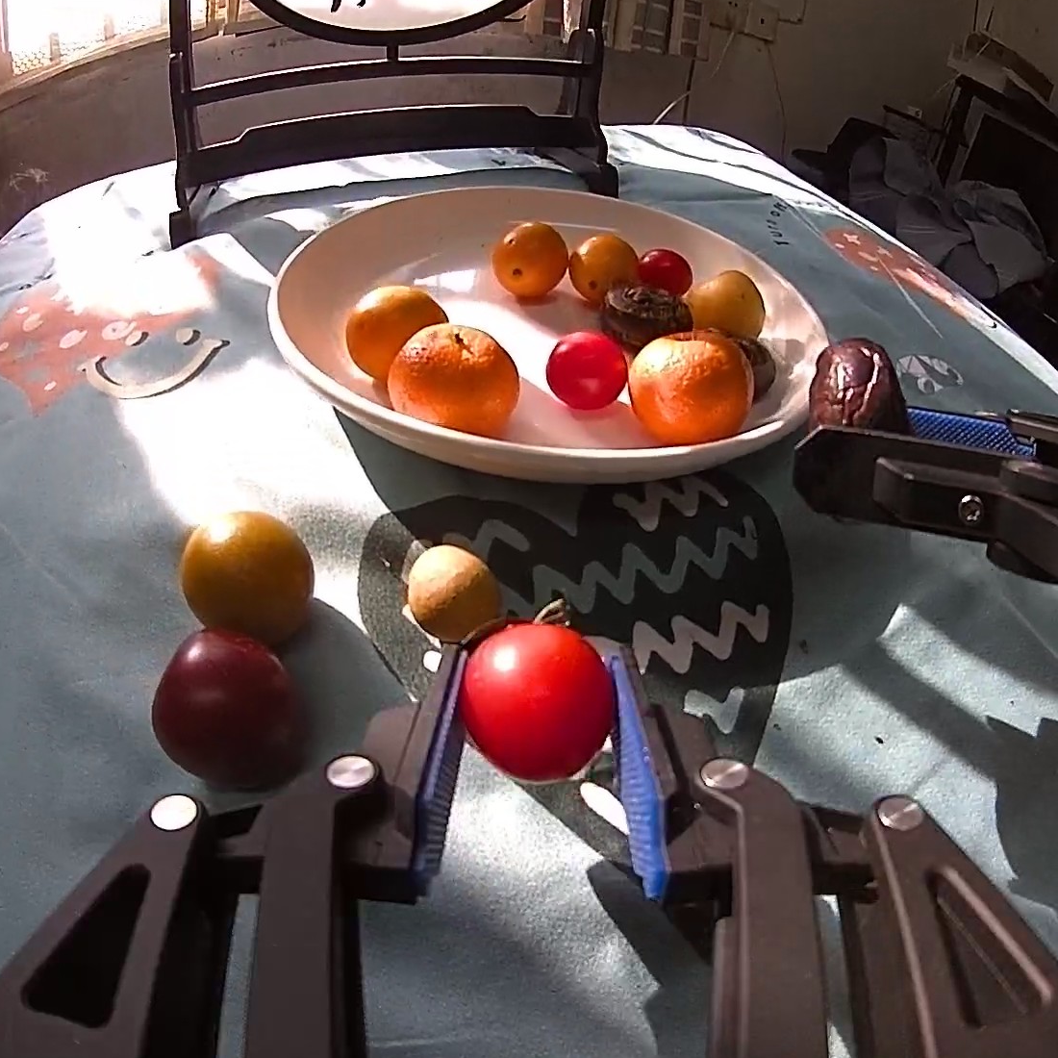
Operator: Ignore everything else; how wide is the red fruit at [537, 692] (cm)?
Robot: About 2.9 cm.
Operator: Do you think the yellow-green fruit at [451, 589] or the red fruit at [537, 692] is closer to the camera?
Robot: The red fruit.
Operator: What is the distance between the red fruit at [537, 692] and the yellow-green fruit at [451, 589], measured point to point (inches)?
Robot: About 2.3 in.
